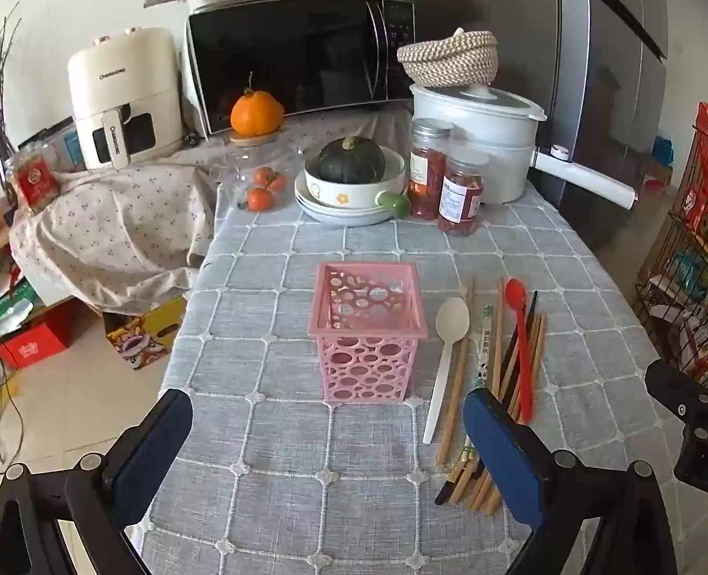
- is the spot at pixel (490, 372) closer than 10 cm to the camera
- no
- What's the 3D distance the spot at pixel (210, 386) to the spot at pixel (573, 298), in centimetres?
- 45.2 cm
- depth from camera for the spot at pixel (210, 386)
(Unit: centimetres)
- 28.3 cm
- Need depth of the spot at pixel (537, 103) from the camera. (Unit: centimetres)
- 53.9 cm
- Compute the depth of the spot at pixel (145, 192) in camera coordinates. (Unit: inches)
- 19.5 in
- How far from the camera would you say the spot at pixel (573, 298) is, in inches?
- 14.2 in
